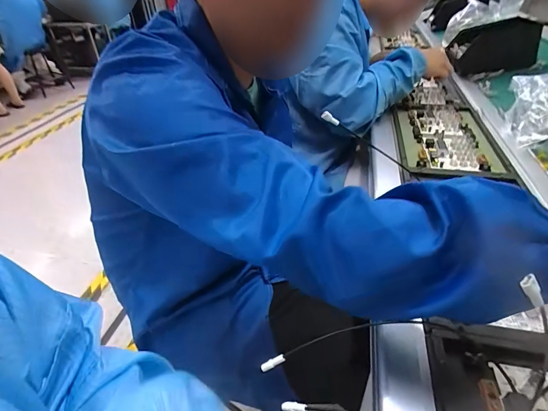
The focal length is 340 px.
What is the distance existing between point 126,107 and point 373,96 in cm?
57.2

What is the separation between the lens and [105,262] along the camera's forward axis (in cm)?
62.8

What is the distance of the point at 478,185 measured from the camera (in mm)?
274

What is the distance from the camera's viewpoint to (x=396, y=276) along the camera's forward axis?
0.895ft

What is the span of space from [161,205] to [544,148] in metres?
0.700

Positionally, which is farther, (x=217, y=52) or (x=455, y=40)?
(x=455, y=40)

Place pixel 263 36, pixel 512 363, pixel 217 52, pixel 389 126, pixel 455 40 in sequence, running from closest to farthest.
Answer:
pixel 512 363
pixel 217 52
pixel 263 36
pixel 389 126
pixel 455 40

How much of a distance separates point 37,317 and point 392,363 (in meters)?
0.321

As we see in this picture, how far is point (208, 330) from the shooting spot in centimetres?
57.4

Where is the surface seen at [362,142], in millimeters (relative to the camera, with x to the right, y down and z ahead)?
(228, -161, 869)

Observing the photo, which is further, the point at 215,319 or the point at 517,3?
the point at 517,3

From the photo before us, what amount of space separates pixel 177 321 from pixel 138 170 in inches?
11.57

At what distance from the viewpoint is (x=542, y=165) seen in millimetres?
628

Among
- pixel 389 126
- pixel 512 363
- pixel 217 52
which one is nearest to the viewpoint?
pixel 512 363

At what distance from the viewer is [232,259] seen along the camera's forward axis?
0.526m

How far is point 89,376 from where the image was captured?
27.2cm

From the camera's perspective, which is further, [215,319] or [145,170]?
[215,319]

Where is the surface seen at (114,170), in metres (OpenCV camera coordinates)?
(-0.208, -0.046, 0.441)

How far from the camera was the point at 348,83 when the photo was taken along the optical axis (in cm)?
78.5

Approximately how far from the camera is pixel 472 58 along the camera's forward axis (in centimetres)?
107.9

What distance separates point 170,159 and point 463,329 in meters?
0.362

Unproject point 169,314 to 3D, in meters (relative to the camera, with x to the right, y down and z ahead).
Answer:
(-0.177, 0.185, 0.571)

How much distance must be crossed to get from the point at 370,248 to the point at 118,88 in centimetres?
33.5
